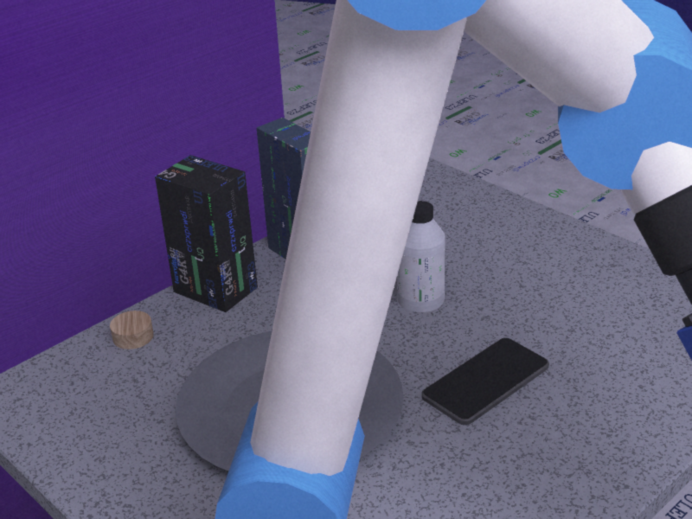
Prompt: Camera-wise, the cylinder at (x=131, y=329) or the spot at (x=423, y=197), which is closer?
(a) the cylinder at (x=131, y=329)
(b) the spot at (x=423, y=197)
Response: a

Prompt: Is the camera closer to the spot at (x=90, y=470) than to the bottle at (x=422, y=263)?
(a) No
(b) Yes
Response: b

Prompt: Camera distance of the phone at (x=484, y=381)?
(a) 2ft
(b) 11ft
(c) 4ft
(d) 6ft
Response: c

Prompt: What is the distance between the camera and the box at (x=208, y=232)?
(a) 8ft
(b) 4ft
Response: b

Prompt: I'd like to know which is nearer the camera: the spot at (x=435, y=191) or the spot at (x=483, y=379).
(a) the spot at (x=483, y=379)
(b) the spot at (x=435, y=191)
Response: a

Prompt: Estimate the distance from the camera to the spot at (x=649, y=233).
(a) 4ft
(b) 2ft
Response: b

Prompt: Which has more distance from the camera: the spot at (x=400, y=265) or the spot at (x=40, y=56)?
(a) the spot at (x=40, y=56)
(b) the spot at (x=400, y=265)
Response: a

